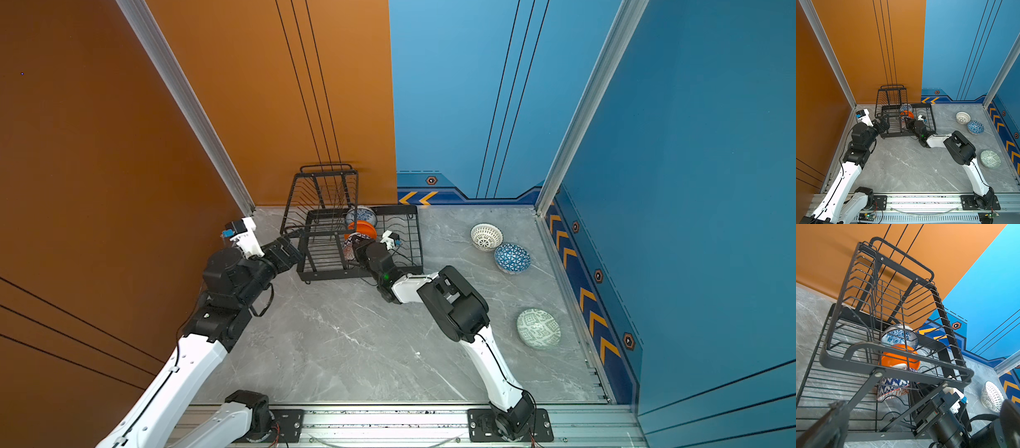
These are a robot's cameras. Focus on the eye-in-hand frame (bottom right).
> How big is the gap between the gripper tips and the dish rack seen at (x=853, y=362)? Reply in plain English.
I estimate 91 millimetres.
